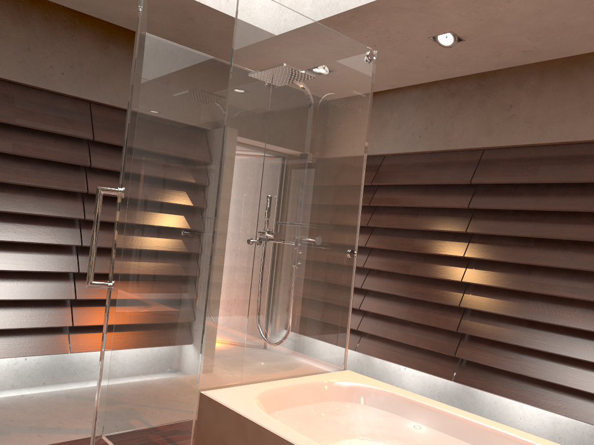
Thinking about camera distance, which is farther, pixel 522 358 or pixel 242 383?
pixel 522 358

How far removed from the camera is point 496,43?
3219mm

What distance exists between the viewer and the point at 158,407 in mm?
2967

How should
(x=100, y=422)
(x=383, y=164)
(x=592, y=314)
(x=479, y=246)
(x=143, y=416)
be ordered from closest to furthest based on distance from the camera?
(x=100, y=422), (x=143, y=416), (x=592, y=314), (x=479, y=246), (x=383, y=164)

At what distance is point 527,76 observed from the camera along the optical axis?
12.3 feet

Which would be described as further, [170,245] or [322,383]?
[170,245]

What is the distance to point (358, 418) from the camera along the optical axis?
2.21m

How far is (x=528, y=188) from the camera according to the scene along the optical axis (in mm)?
3692

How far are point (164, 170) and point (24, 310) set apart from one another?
4.89 feet

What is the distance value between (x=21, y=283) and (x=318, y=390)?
222cm

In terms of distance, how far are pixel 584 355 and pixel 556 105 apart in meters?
1.69

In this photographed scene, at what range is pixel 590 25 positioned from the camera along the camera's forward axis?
2853mm

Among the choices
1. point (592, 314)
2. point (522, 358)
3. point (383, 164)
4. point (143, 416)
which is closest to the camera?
point (143, 416)

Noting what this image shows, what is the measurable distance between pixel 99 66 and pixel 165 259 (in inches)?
66.4

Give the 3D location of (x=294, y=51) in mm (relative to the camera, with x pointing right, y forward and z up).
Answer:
(-12, 2368, 789)

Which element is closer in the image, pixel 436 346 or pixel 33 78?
pixel 33 78

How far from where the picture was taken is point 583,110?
3.45 meters

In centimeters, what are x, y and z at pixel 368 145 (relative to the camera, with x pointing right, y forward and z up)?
(67, 484, 72)

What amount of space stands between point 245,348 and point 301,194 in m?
0.75

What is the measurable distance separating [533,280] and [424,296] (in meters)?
0.87

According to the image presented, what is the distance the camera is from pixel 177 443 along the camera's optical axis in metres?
2.75

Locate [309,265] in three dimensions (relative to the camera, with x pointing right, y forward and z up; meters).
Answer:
(0.06, 2.49, -0.21)

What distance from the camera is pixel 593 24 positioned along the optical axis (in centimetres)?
284
